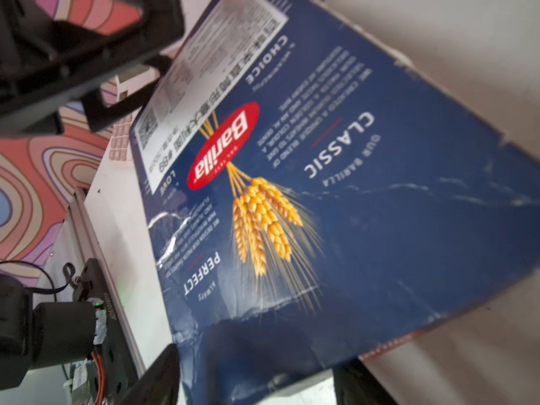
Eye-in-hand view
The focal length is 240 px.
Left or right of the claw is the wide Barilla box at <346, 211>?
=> right
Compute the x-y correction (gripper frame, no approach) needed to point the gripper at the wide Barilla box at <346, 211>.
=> 3.1cm right, 5.3cm up
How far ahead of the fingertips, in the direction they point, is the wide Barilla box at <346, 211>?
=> about 1.3cm
